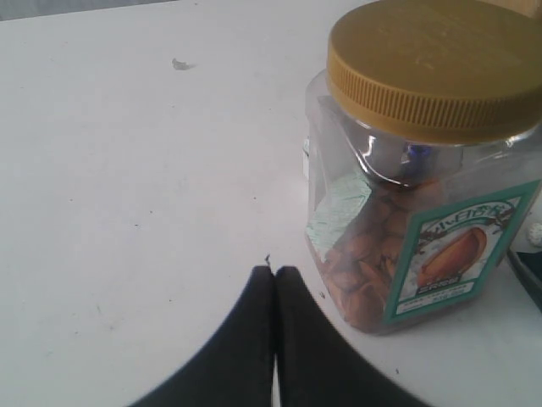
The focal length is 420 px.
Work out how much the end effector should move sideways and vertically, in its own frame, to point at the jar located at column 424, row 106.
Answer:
Right 4.9 centimetres, up 4.7 centimetres.
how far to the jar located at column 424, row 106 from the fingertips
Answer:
7.8 centimetres.
